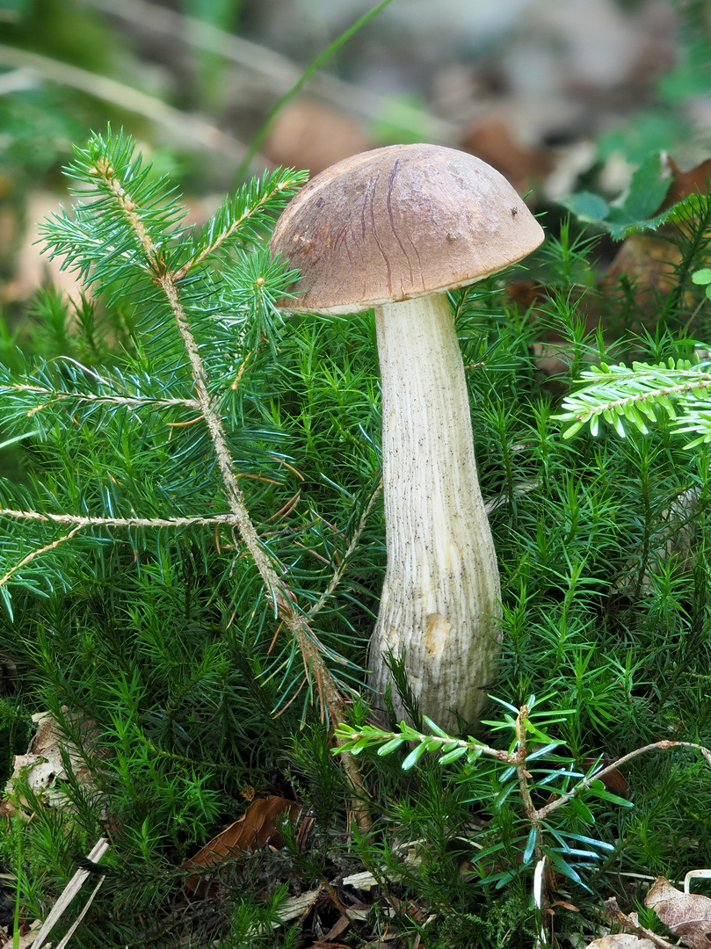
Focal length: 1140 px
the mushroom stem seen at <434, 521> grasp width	2.7 centimetres
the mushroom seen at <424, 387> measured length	16.1 centimetres
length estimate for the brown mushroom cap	6.5 centimetres
